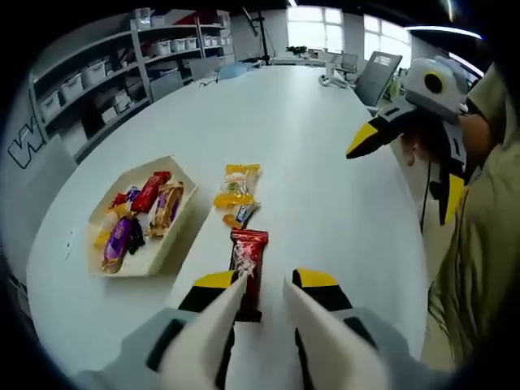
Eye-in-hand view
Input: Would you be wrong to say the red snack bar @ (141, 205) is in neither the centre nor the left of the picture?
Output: yes
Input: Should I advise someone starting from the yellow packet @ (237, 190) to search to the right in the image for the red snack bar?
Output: no
